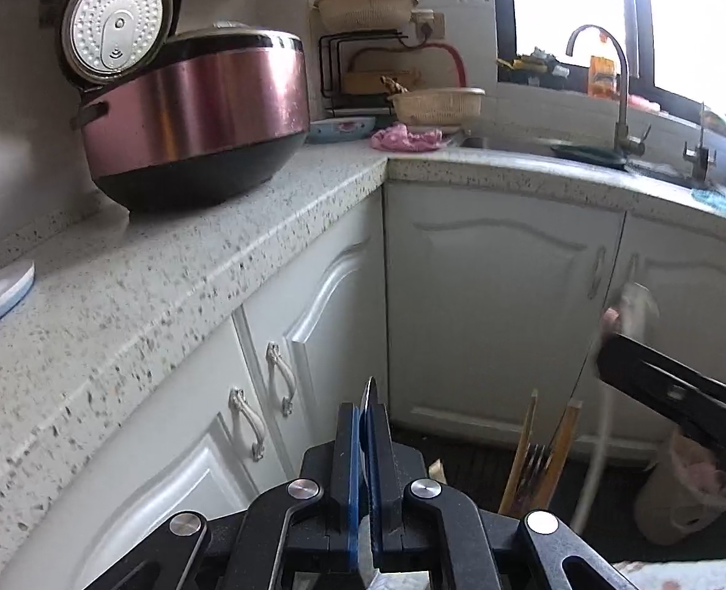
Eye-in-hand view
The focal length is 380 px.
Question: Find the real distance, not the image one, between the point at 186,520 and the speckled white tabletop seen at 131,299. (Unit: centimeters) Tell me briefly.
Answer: Roughly 23.0 cm in a straight line.

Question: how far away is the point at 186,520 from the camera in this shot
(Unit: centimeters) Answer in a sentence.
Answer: I'd estimate 6.3 cm.

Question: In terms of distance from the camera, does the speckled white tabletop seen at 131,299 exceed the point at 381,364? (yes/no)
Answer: no

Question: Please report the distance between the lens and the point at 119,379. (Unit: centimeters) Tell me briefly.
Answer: Around 18.8 cm.

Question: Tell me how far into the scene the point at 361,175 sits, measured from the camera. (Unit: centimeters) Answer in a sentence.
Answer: Its depth is about 52.6 cm.

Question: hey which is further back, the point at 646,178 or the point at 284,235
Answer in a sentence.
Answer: The point at 646,178 is further.

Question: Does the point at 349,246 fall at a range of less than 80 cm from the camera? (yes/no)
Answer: yes

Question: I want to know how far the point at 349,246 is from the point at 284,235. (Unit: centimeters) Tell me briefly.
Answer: Somewhere around 22.7 cm.

